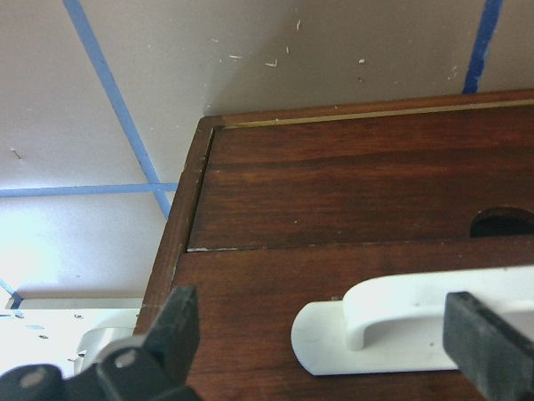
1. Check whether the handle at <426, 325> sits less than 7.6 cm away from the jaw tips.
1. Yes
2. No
1
